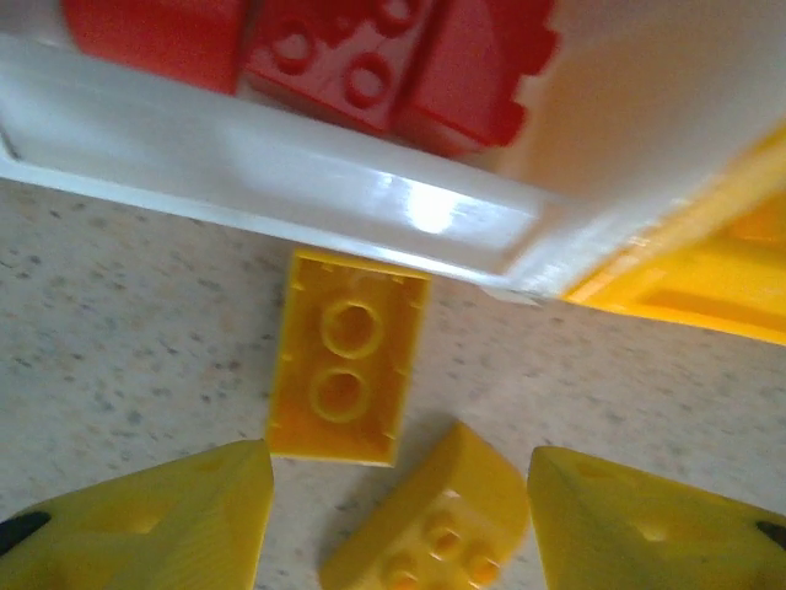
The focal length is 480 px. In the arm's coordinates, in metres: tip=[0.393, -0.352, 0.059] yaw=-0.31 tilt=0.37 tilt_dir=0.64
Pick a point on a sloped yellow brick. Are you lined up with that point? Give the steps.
Sloped yellow brick: at (430, 529)
Where the gripper would land: (380, 423)
Error right in the image ≈ 0.014 m
Error up in the image ≈ -0.032 m
Image right, in the arm's axes = (cos(yaw), sin(yaw)) = (cos(-0.31), sin(-0.31)) = (0.952, -0.305)
Image up, in the arm's axes = (-sin(yaw), cos(yaw)) = (0.305, 0.952)
Move = error right × image right + error up × image up = 0.014 × (0.952, -0.305) + (-0.032) × (0.305, 0.952) = (0.004, -0.035) m
Goal = tip + move = (0.393, -0.352) + (0.004, -0.035) = (0.397, -0.387) m
Length of the move = √(0.004² + (-0.035)²) = 0.035 m
Lined up (within 0.02 m)? 0.035 ≥ 0.02, so no
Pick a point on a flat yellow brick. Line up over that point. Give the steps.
Flat yellow brick: at (348, 373)
Where the gripper would land: (380, 423)
Error right in the image ≈ -0.007 m
Error up in the image ≈ 0.013 m
Image right, in the arm's axes = (cos(yaw), sin(yaw)) = (cos(-0.31), sin(-0.31)) = (0.952, -0.305)
Image up, in the arm's axes = (-sin(yaw), cos(yaw)) = (0.305, 0.952)
Move = error right × image right + error up × image up = -0.007 × (0.952, -0.305) + 0.013 × (0.305, 0.952) = (-0.003, 0.015) m
Goal = tip + move = (0.393, -0.352) + (-0.003, 0.015) = (0.390, -0.337) m
Length of the move = √((-0.003)² + 0.015²) = 0.015 m
Already lined up (within 0.02 m)? 0.015 < 0.02, so yes
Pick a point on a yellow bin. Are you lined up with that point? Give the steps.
Yellow bin: at (700, 277)
Where the gripper would land: (380, 423)
Error right in the image ≈ 0.067 m
Error up in the image ≈ 0.035 m
Image right, in the arm's axes = (cos(yaw), sin(yaw)) = (cos(-0.31), sin(-0.31)) = (0.952, -0.305)
Image up, in the arm's axes = (-sin(yaw), cos(yaw)) = (0.305, 0.952)
Move = error right × image right + error up × image up = 0.067 × (0.952, -0.305) + 0.035 × (0.305, 0.952) = (0.074, 0.013) m
Goal = tip + move = (0.393, -0.352) + (0.074, 0.013) = (0.467, -0.339) m
Length of the move = √(0.074² + 0.013²) = 0.075 m
Lined up (within 0.02 m)? 0.075 ≥ 0.02, so no
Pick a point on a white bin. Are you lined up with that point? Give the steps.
White bin: at (307, 172)
Where the gripper would land: (380, 423)
Error right in the image ≈ -0.016 m
Error up in the image ≈ 0.057 m
Image right, in the arm's axes = (cos(yaw), sin(yaw)) = (cos(-0.31), sin(-0.31)) = (0.952, -0.305)
Image up, in the arm's axes = (-sin(yaw), cos(yaw)) = (0.305, 0.952)
Move = error right × image right + error up × image up = -0.016 × (0.952, -0.305) + 0.057 × (0.305, 0.952) = (0.002, 0.059) m
Goal = tip + move = (0.393, -0.352) + (0.002, 0.059) = (0.395, -0.293) m
Length of the move = √(0.002² + 0.059²) = 0.059 m
Lined up (within 0.02 m)? 0.059 ≥ 0.02, so no
